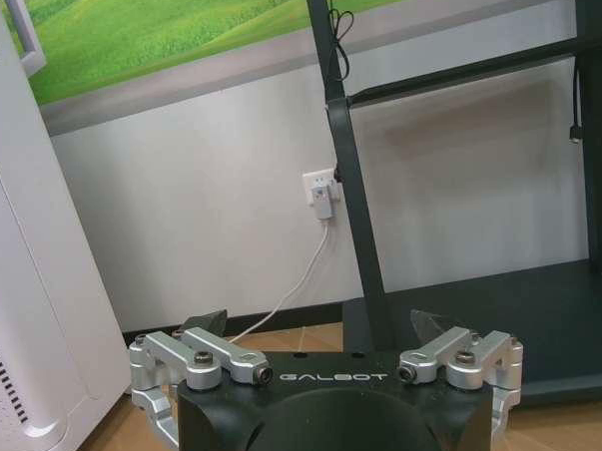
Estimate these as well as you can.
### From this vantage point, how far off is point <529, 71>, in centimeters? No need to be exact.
89 cm

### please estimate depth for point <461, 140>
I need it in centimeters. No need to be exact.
95 cm

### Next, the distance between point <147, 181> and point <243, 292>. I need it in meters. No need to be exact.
0.42 m

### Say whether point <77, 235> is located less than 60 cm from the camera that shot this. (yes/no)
no

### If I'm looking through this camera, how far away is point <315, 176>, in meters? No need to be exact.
1.01 m

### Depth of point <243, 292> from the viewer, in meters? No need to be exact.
1.14 m

